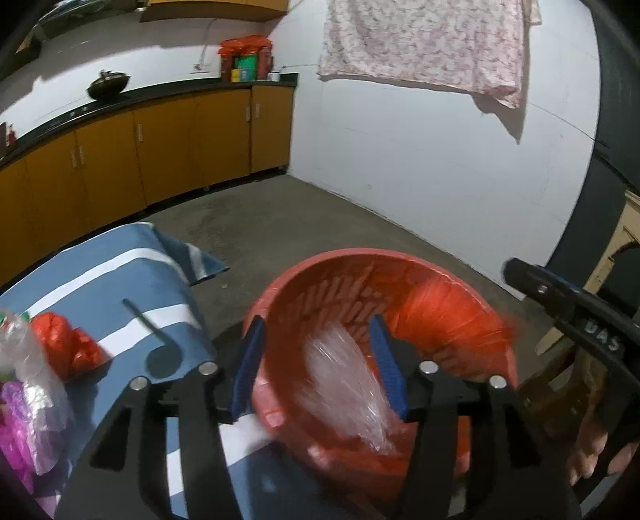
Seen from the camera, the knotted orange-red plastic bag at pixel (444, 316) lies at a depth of 297 millimeters.
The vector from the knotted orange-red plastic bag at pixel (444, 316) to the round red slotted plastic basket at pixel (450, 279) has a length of 53 millimeters.
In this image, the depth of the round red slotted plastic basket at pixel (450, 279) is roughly 285 millimeters.
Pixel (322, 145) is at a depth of 1588 millimeters.
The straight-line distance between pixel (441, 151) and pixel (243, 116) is 1254 millimeters.
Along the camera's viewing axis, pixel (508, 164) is 812 millimeters out.
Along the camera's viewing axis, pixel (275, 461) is 120 millimeters out.
